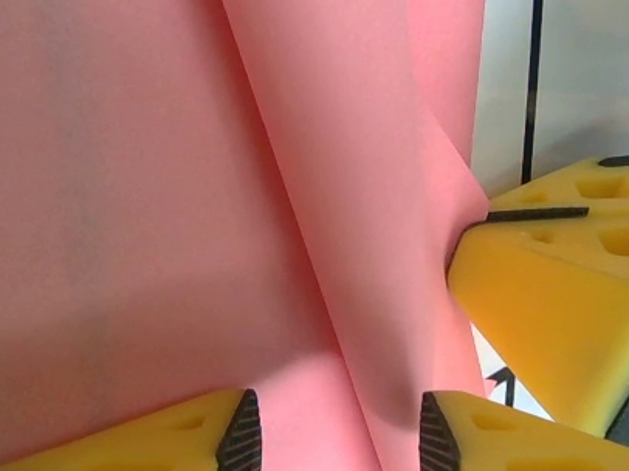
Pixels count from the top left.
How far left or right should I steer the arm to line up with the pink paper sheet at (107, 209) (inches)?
1 left

